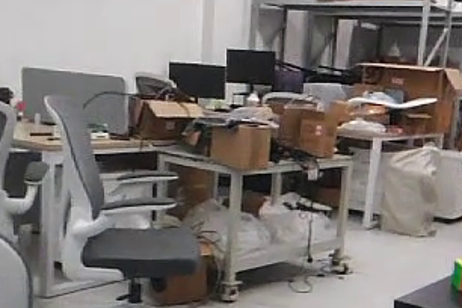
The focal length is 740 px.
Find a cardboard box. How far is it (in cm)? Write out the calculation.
Position in the image: (165, 120)
Endpoints: (139, 120), (192, 120)
Apparent size = 192 - 139 = 53 px
True size: about 25.3 cm
Distance from the camera = focal length * true size / apparent size = 740 * 25.3 / 53 = 353.2 cm
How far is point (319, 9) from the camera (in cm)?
683.6
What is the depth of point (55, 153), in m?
3.35
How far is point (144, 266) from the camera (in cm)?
274.5
